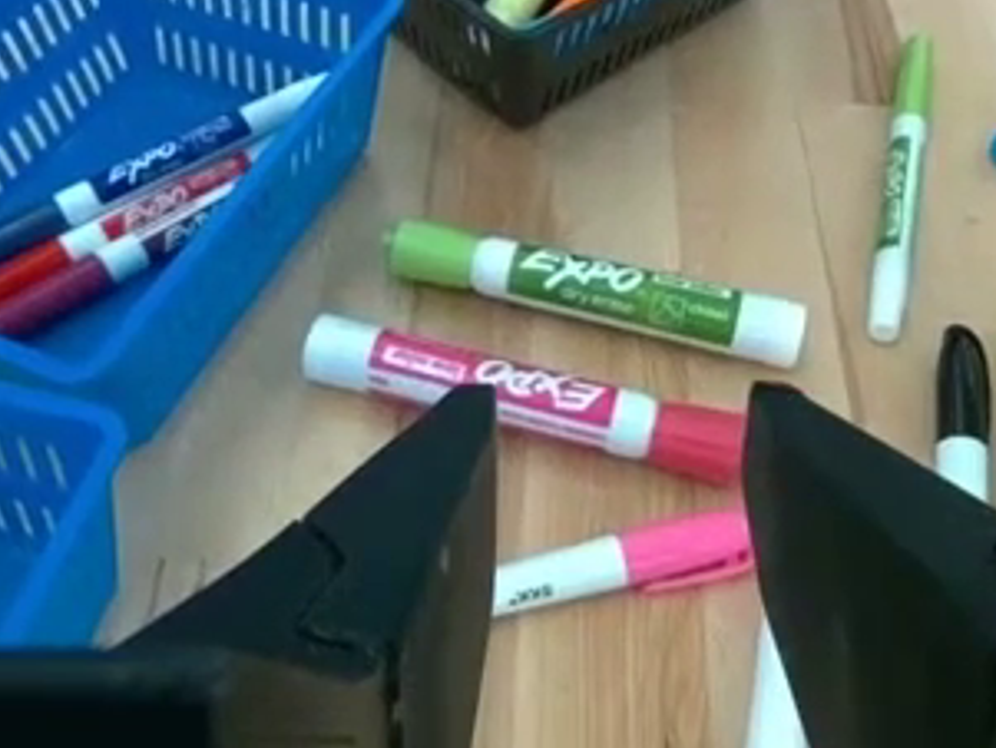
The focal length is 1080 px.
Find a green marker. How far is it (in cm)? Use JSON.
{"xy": [590, 292], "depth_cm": 29.8}
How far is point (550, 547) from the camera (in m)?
0.26
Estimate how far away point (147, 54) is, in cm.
36.2
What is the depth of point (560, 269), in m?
0.30
